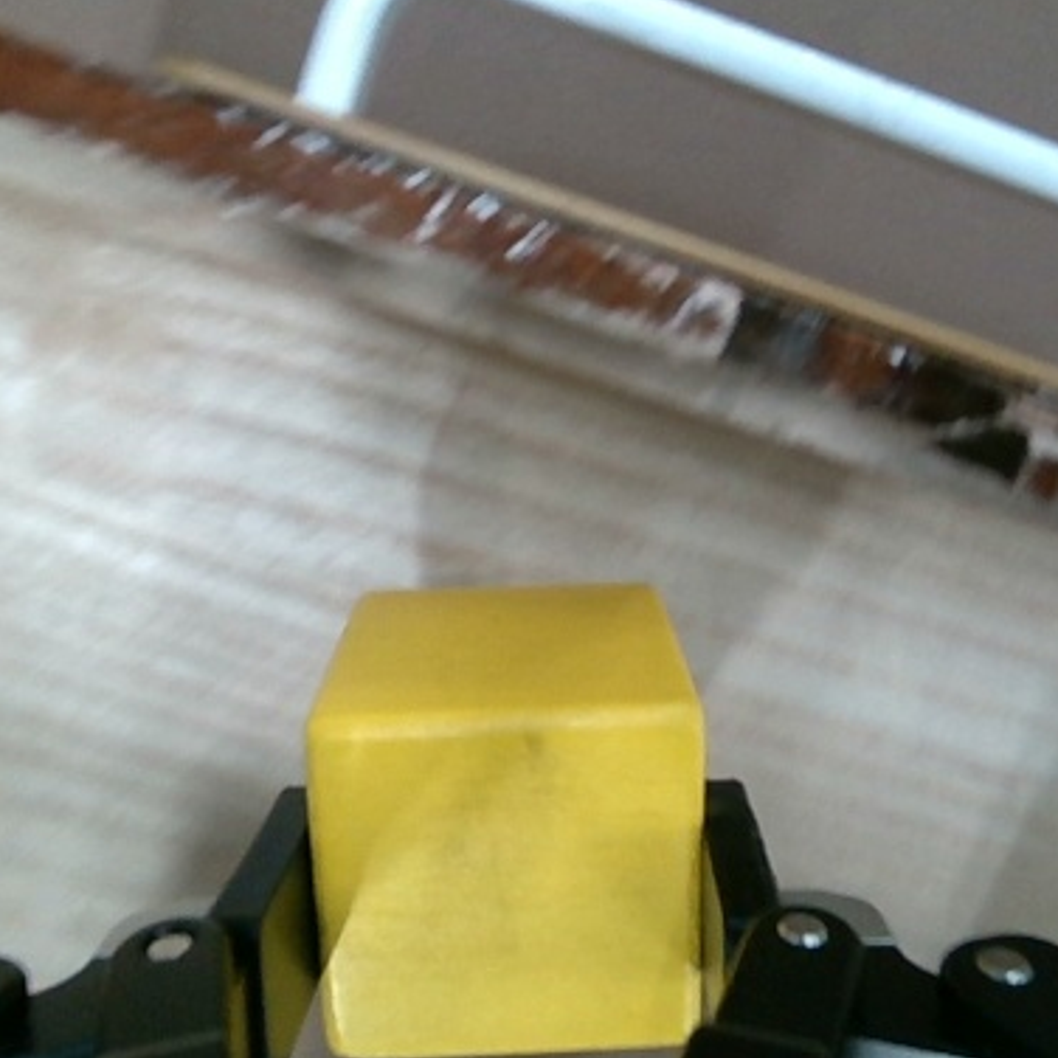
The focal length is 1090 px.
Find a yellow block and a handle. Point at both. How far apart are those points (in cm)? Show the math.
Yellow block: at (499, 814), depth ~ 13.5 cm
Handle: at (862, 83), depth ~ 15.1 cm
Gap across the image ~ 10.8 cm
Depth gap = 15.1 - 13.5 = 1.6 cm
Straight-line distance = sqrt(gap across the image**2 + depth gap**2) = sqrt(10.8**2 + 1.6**2) = 10.9 cm
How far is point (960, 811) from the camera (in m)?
0.218
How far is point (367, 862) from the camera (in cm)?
13.5
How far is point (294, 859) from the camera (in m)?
0.136
